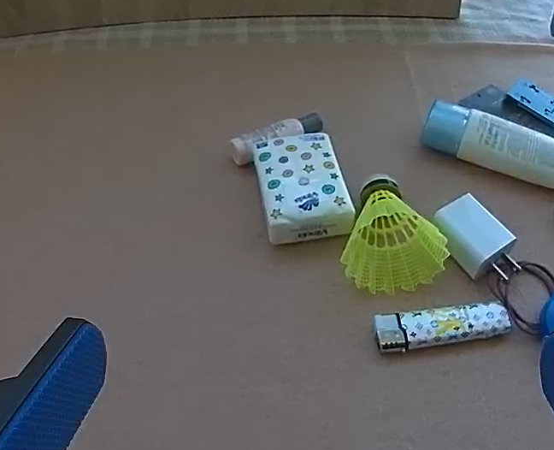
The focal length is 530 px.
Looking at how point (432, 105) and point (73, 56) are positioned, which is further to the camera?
point (73, 56)

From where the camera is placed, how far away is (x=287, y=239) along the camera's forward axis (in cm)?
33.2

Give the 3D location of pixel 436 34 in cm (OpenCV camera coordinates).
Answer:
(15.9, -19.0, 48.7)

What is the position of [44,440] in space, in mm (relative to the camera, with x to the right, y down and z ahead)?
(-43, 41, 86)

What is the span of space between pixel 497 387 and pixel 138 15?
0.47 m

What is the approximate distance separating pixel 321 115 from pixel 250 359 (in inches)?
8.21

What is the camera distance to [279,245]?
341 mm

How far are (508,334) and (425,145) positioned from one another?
16.3cm

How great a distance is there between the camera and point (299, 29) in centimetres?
49.2

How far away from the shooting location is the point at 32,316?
1.026ft

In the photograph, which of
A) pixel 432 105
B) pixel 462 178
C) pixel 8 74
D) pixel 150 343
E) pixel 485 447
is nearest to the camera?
pixel 485 447

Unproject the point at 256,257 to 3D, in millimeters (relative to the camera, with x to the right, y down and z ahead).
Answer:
(-13, 21, 336)

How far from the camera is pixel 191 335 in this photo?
0.31 m

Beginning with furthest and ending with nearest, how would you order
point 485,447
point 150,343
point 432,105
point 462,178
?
point 432,105
point 462,178
point 150,343
point 485,447

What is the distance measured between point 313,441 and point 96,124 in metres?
0.30

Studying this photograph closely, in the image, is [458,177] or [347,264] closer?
[347,264]

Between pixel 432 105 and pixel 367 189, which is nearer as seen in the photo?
pixel 367 189

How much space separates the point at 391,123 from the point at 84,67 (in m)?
0.29

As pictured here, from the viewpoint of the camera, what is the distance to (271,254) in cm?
33.8

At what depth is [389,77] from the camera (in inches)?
17.36

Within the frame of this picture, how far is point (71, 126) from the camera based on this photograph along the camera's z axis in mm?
418

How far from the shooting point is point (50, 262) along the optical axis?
1.108 feet

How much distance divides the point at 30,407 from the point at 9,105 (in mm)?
437
